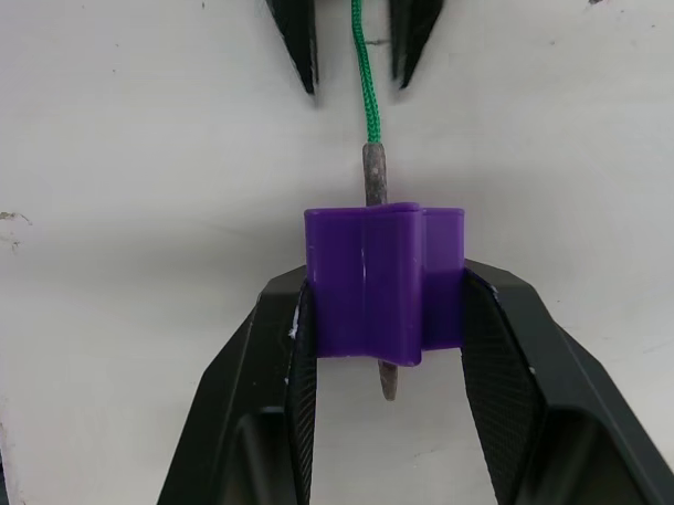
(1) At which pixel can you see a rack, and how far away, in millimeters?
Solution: can't see any rack
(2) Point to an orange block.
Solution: not found
